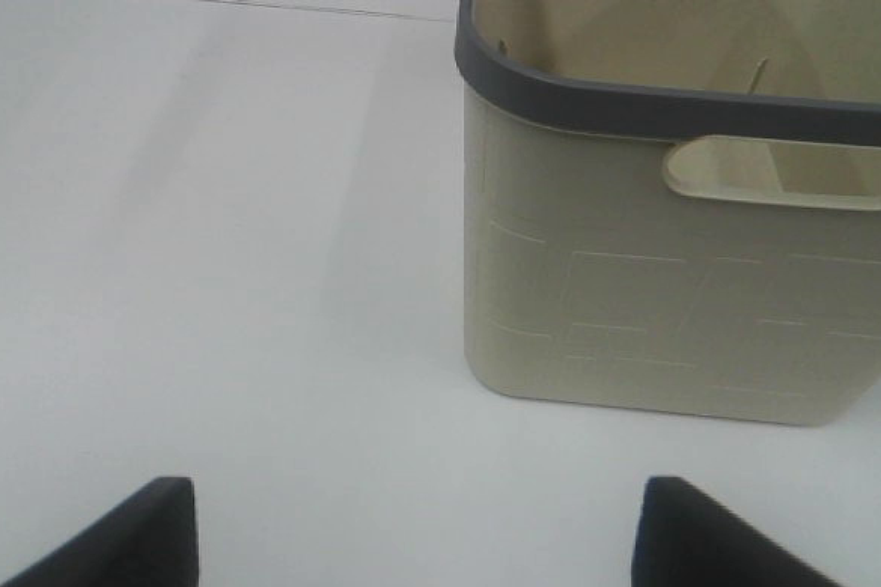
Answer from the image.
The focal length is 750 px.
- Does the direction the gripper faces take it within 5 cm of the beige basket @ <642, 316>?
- No.
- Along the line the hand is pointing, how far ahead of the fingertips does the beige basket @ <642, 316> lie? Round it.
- About 0.22 m.
